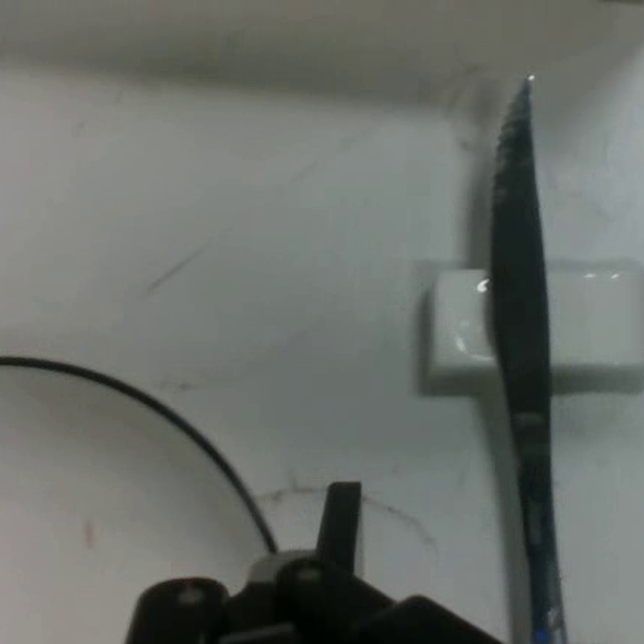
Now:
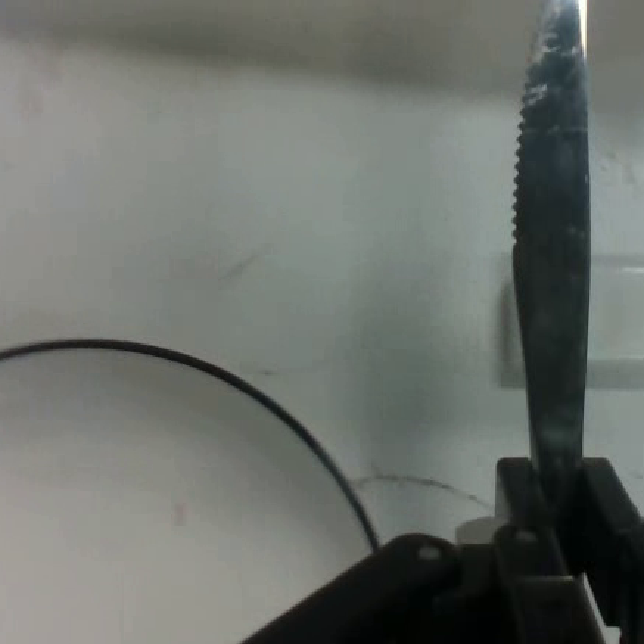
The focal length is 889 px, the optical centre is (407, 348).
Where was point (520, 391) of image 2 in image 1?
[447, 400]
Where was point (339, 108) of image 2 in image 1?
[262, 120]
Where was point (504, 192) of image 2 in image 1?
[425, 200]
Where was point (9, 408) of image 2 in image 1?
out of view
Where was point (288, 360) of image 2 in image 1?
[209, 371]
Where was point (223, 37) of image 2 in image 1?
[147, 53]
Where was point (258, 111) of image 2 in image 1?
[182, 124]
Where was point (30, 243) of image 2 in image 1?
out of view
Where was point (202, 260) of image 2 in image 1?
[125, 273]
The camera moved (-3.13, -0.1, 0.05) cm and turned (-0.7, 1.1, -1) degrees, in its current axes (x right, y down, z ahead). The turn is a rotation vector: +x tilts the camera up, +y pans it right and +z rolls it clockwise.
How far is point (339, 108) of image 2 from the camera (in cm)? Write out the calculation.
In image 1: (262, 120)
Lens distortion: small
With the camera's turn undone = (262, 120) rotated by (0.7, -1.1, 1) degrees = (248, 105)
Disparity in x = 248 - 339 = -91 px
Pixels from centre = 248 - 407 = -159 px
Depth = (focal length · move right - pixels from centre · move ahead) / disparity = (889 · (-3.13) - (-159) · 0.05) / (-91) = (-2782.57 - (-7.95)) / (-91) = -2774.62 / (-91) = 30.5 cm
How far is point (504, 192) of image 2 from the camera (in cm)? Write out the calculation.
In image 1: (425, 200)
Lens distortion: small
With the camera's turn undone = (425, 200) rotated by (0.7, -1.1, 1) degrees = (411, 189)
Disparity in x = 411 - 504 = -93 px
Pixels from centre = 411 - 407 = 4 px
Depth = (focal length · move right - pixels from centre · move ahead) / disparity = (889 · (-3.13) - 4 · 0.05) / (-93) = (-2782.57 - 0.2) / (-93) = -2782.77 / (-93) = 29.9 cm
